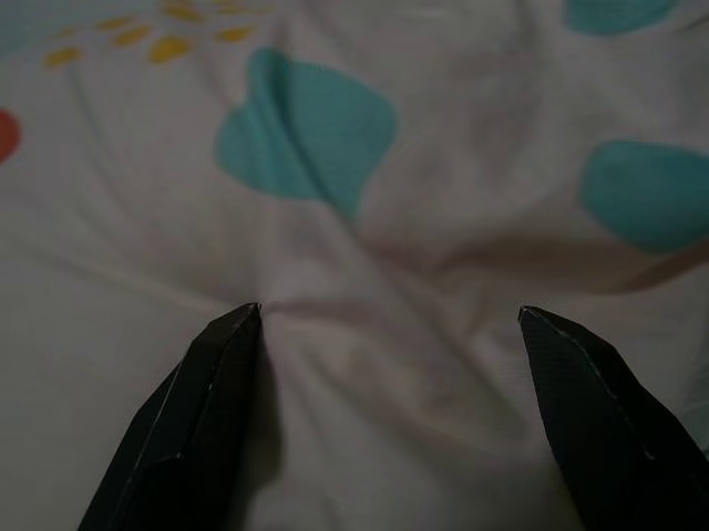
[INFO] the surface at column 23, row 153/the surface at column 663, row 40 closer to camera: surface at column 23, row 153
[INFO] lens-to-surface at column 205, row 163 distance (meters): 0.111
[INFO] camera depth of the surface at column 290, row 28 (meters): 0.131
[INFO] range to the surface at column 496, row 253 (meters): 0.117
